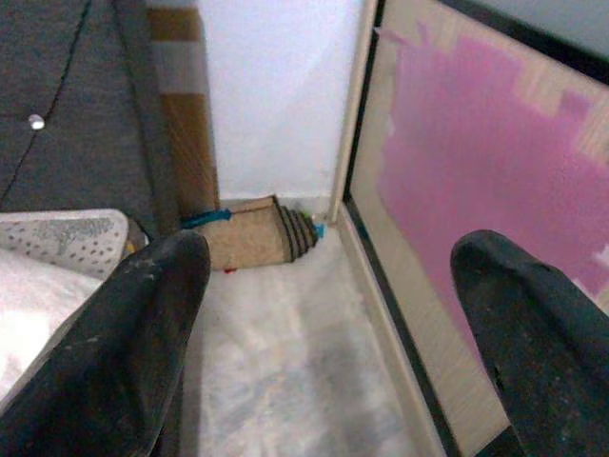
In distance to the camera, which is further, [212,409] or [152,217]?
[212,409]

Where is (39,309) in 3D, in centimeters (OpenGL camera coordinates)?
(-24.5, -7.4, -35.1)

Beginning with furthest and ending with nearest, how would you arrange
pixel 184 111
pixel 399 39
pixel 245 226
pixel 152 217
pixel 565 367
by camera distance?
1. pixel 245 226
2. pixel 184 111
3. pixel 399 39
4. pixel 152 217
5. pixel 565 367

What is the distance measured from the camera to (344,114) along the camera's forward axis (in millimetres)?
1036

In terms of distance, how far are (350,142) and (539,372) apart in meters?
1.029

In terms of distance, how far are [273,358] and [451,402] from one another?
39.6 centimetres

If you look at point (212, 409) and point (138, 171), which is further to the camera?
point (212, 409)

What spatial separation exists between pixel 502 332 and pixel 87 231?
0.637m

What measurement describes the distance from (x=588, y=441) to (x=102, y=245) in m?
0.622

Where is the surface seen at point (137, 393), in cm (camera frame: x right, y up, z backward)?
(-2.8, -2.7, -6.3)

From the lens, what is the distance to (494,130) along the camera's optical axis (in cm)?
53.0

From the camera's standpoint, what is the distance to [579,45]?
0.412 m

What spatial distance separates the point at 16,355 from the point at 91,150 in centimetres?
32.3

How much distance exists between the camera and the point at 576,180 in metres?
0.411

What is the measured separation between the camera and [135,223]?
0.642 m

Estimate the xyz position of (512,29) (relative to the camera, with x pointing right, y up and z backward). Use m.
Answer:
(0.261, 0.256, -0.492)

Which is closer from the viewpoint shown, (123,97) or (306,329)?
(123,97)

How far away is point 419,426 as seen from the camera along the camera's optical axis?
0.755 metres

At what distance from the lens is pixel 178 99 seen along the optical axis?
35.27 inches

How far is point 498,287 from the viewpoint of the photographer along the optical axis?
8.0cm

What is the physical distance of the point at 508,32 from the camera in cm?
49.6

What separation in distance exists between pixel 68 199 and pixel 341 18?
2.233ft

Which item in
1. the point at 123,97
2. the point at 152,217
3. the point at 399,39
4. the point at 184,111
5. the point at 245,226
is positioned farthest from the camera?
the point at 245,226
